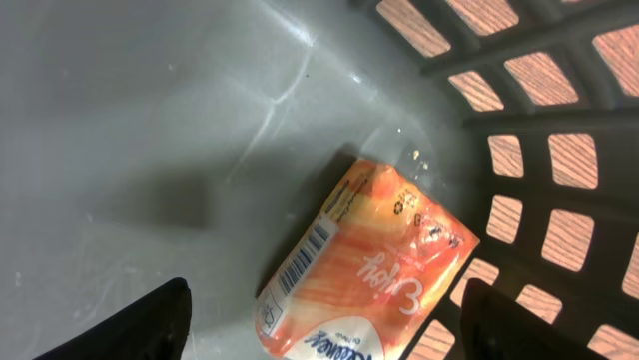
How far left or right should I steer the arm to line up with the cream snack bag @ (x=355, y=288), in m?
0.014 metres to the right
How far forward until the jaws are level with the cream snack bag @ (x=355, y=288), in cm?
2.2 centimetres
